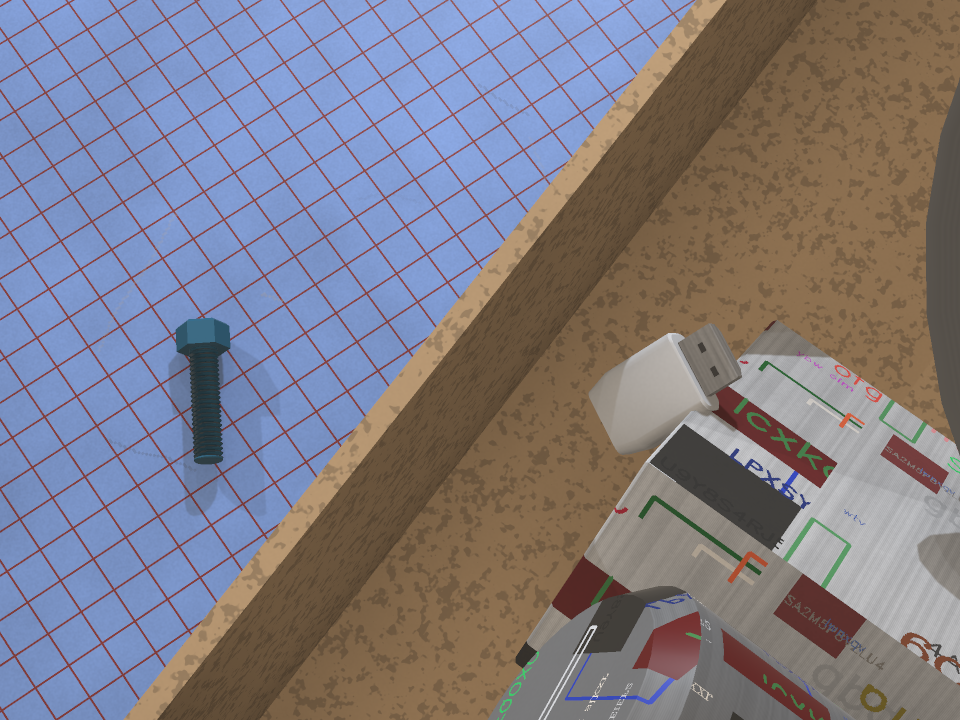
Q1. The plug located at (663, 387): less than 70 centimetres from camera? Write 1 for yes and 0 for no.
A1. 1

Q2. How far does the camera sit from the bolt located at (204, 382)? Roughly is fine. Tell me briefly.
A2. 56 centimetres, roughly.

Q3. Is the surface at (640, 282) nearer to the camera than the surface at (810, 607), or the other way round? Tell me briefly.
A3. The surface at (810, 607) is in front.

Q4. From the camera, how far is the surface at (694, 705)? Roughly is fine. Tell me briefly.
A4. Approximately 37 centimetres.

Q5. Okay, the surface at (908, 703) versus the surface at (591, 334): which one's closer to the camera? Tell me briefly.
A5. Pretty sure it's the surface at (908, 703).

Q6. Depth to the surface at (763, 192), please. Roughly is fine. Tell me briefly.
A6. Close to 59 centimetres.

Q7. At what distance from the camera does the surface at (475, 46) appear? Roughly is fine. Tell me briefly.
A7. Depth: 60 centimetres.

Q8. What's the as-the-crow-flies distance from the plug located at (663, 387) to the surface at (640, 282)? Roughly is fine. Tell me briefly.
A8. Straight line: 11 centimetres.

